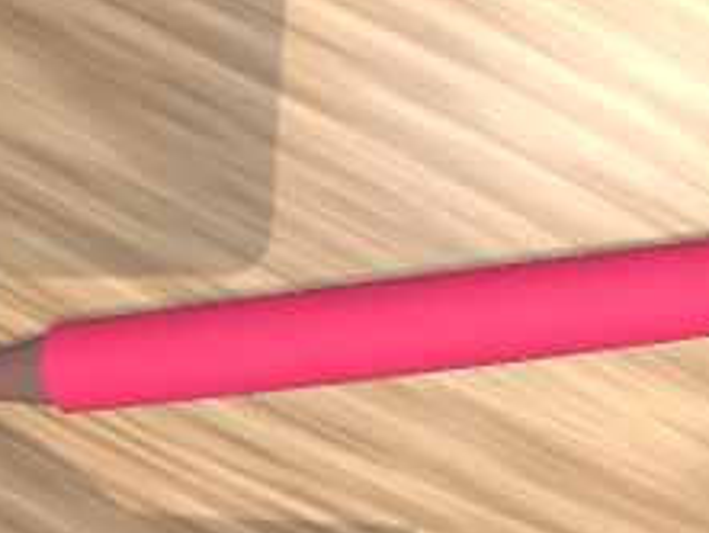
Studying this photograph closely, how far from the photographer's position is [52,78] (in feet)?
0.393

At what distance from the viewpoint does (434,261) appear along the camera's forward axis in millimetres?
119

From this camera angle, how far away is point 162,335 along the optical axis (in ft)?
0.371

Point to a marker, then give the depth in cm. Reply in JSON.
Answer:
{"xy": [441, 322], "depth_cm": 10.8}

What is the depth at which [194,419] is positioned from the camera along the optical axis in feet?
0.416

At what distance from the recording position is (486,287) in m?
0.108
